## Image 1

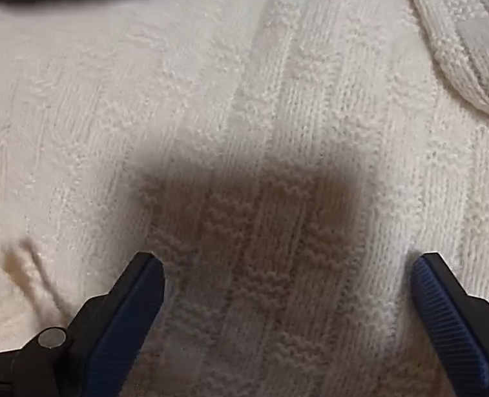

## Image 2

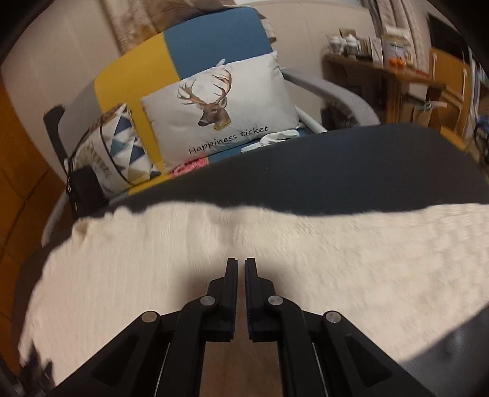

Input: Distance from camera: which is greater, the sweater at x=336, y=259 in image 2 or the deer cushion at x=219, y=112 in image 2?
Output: deer cushion
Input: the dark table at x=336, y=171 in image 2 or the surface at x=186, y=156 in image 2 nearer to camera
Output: dark table at x=336, y=171 in image 2
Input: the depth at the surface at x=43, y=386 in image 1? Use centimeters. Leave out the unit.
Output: 6.5
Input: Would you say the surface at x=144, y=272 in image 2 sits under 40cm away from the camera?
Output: Yes
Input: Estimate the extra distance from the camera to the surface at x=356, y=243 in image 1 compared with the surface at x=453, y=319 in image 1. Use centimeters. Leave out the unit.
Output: 4.1
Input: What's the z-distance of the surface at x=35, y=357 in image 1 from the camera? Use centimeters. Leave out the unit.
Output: 7.3
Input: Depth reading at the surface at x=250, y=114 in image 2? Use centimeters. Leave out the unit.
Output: 53.8
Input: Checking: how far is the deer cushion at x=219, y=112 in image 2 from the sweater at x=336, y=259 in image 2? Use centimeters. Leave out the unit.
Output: 54.9
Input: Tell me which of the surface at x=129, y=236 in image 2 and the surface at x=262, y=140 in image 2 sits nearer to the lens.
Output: surface at x=129, y=236 in image 2
